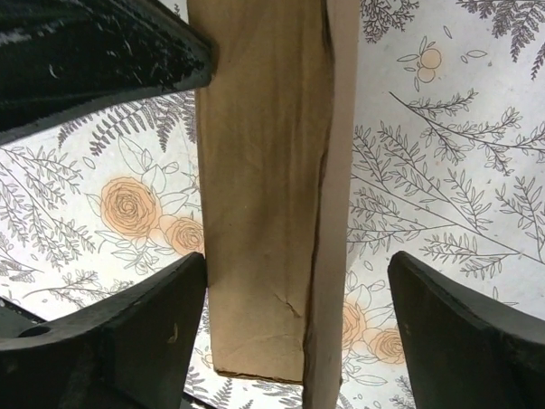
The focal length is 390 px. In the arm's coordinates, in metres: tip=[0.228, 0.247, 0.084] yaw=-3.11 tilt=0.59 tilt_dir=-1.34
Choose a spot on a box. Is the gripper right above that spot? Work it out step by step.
Box: pixel (260, 198)
Spot straight below the gripper: (297, 259)
Error right in the image ≈ -0.010 m
Error up in the image ≈ 0.026 m
Image right, in the arm's axes = (cos(yaw), sin(yaw)) = (cos(-3.11), sin(-3.11)) = (-1.000, -0.032)
Image up, in the arm's axes = (-sin(yaw), cos(yaw)) = (0.032, -1.000)
Move = error right × image right + error up × image up = -0.010 × (-1.000, -0.032) + 0.026 × (0.032, -1.000) = (0.011, -0.026) m
New position = tip + move = (0.228, 0.247) + (0.011, -0.026) = (0.239, 0.221) m
Distance to move = √(0.011² + (-0.026)²) = 0.028 m
Lined up (within 0.02 m)? 0.028 ≥ 0.02, so no
